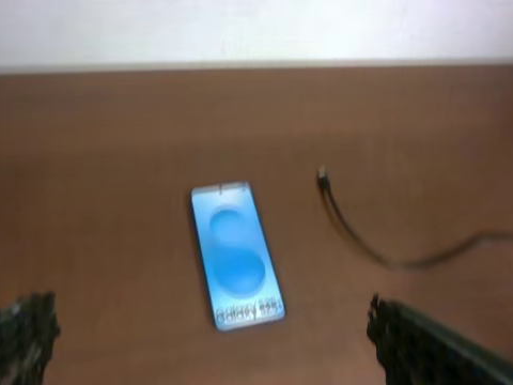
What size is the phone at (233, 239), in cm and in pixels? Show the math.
Actual span ≈ 16.5 cm
Edge pixels: (222, 184), (251, 324)
Span in the image = √((251 - 222)² + (324 - 184)²) = 143 px
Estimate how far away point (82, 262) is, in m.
0.361
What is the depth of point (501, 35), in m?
0.590
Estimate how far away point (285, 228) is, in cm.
40.9
